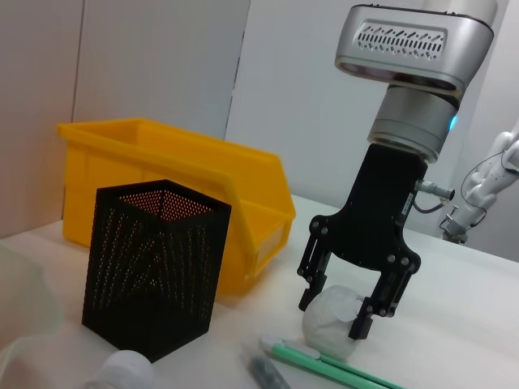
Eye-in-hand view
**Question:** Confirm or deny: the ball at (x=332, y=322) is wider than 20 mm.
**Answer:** yep

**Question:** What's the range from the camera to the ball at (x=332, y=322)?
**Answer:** about 383 mm

